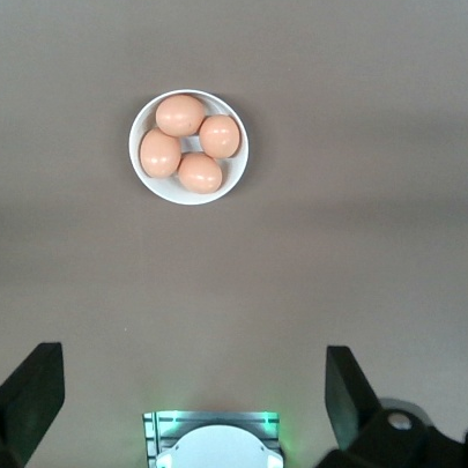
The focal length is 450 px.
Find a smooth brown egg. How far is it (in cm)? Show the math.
Position in the image: (200, 173)
Edges: (178, 173), (221, 173)
Apparent size = 221 - 178 = 43 px
Actual size ~ 4.4 cm
Depth = focal length * actual size / apparent size = 450 * 4.4 / 43 = 46.0 cm
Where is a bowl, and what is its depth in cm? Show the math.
Position in the image: (170, 190)
Edges: (130, 147), (247, 147)
Apparent size = 247 - 130 = 117 px
Actual size ~ 12.1 cm
Depth = focal length * actual size / apparent size = 450 * 12.1 / 117 = 46.5 cm
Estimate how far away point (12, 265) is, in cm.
55.3
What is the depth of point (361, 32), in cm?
45.2
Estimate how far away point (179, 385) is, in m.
0.62
